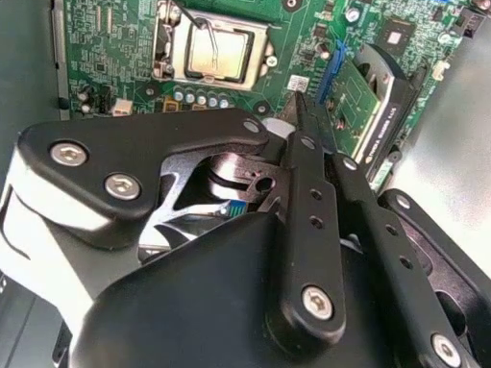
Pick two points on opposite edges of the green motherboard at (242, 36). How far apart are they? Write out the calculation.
Physical size ≈ 25.2 cm
Edge pixels: (65, 37), (472, 35)
Apparent size = √((472 - 65)² + (37 - 35)²) = 407 px
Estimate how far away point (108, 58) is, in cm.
23.0
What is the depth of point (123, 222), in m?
0.069
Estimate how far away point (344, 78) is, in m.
0.229
